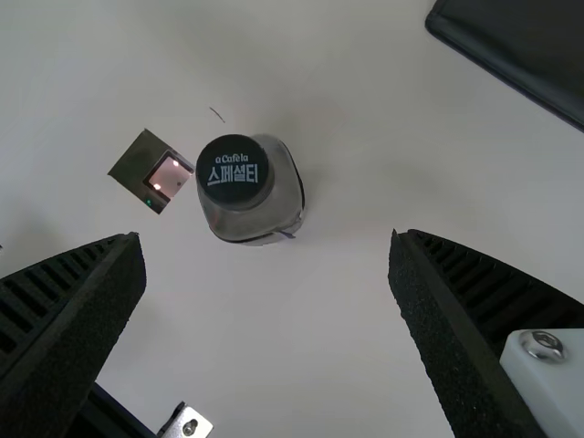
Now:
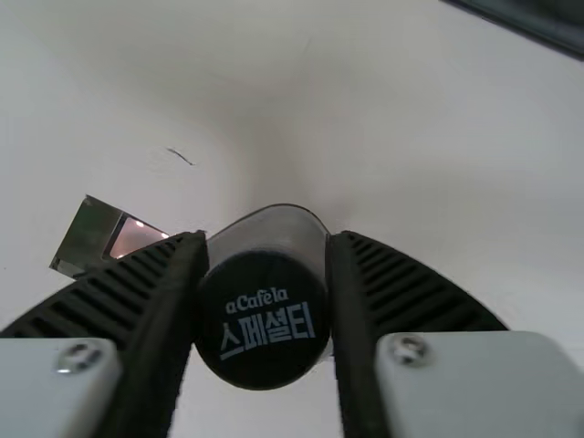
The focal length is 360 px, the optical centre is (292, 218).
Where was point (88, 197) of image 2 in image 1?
[145, 130]
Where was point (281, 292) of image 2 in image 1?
[245, 156]
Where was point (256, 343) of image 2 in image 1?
[227, 180]
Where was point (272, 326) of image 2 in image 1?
[237, 172]
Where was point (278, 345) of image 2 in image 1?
[238, 183]
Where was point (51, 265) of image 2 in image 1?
[109, 173]
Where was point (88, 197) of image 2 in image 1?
[146, 130]
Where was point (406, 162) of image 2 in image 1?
[382, 151]
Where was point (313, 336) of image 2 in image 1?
[256, 182]
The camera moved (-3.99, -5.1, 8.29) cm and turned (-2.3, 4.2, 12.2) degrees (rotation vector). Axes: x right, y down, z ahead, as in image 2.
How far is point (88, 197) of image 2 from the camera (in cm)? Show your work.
In image 1: (145, 130)
Lens distortion: small
Corrected for the turn = (145, 130) rotated by (2.3, -4.2, -12.2) degrees = (94, 149)
Disparity in y = 149 - 197 = -48 px
Pixels from centre = 149 - 218 = -69 px
Depth = (focal length * move down - pixels from centre * move ahead) / disparity = (360 * (-5.1) - (-69) * 8.29) / (-48) = (-1836 - (-572.01)) / (-48) = -1263.99 / (-48) = 26.3 cm
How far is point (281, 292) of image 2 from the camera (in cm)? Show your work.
In image 1: (245, 156)
Lens distortion: small
Corrected for the turn = (245, 156) rotated by (2.3, -4.2, -12.2) degrees = (204, 155)
Disparity in y = 155 - 292 = -137 px
Pixels from centre = 155 - 218 = -63 px
Depth = (focal length * move down - pixels from centre * move ahead) / disparity = (360 * (-5.1) - (-63) * 8.29) / (-137) = (-1836 - (-522.27)) / (-137) = -1313.73 / (-137) = 9.6 cm
